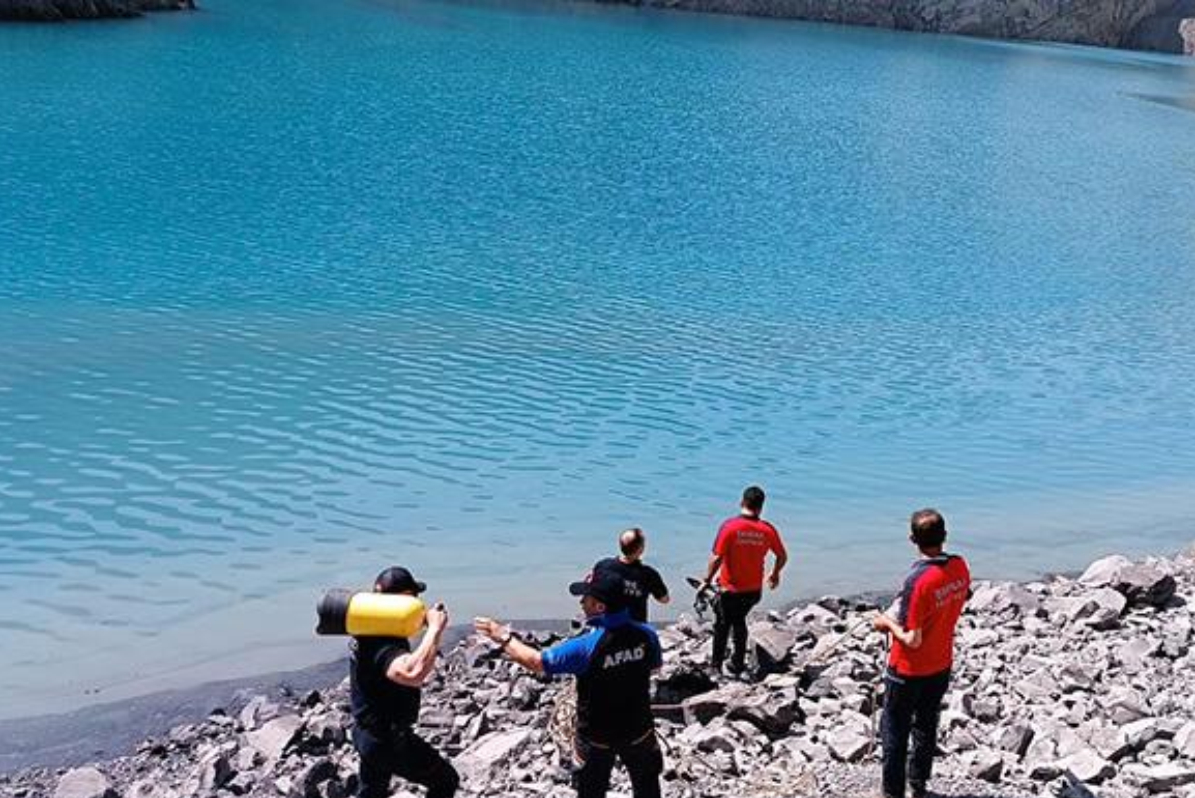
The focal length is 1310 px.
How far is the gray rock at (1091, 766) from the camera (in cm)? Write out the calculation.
Opposite edges: (1060, 759), (1115, 773)
Physical span ≈ 35.4 cm
Span in the image = √((1115 − 1060)² + (773 − 759)²) = 57 px
Depth = focal length × physical span ÷ span in the image = 1310 × 35.4 ÷ 57 = 813.6 cm
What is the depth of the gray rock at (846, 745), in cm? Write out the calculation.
Opposite edges: (823, 743), (871, 743)
Physical span ≈ 32.4 cm
Span in the image = 871 − 823 = 48 px
Depth = focal length × physical span ÷ span in the image = 1310 × 32.4 ÷ 48 = 884.2 cm
